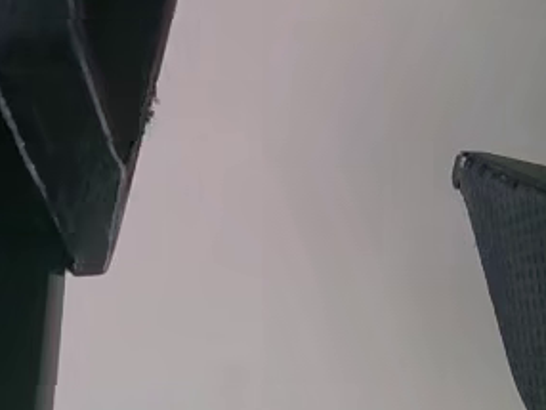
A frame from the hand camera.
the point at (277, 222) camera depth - 12.9 centimeters.
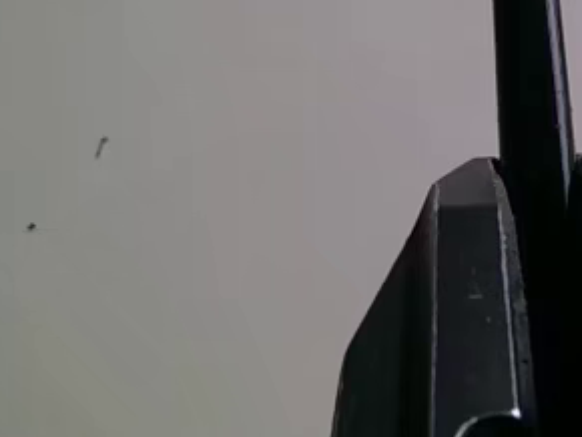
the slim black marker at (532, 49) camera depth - 8.9 centimeters.
